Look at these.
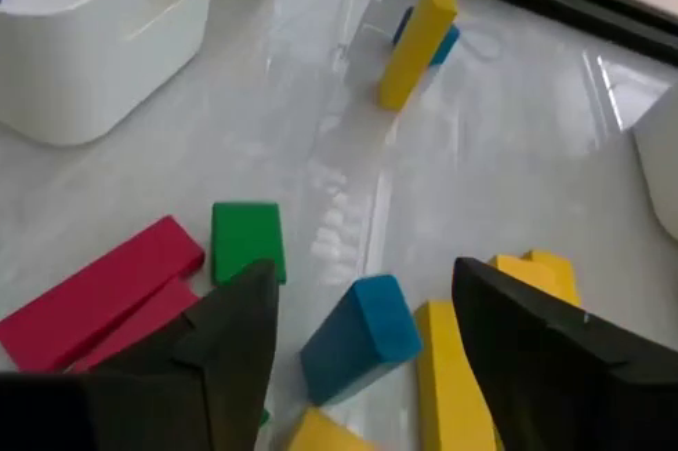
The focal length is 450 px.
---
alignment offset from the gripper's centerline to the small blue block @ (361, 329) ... 0.2 cm to the right / 2.5 cm down.
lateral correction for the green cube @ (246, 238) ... Left.
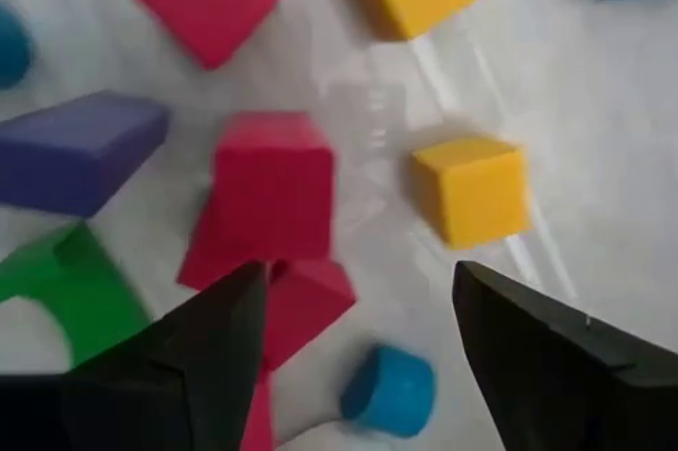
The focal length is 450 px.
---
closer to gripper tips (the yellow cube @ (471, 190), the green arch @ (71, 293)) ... The yellow cube.
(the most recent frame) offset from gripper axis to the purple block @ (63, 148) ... 6.0 cm to the left / 3.5 cm up.
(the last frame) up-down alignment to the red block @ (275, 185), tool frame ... 2.1 cm up.
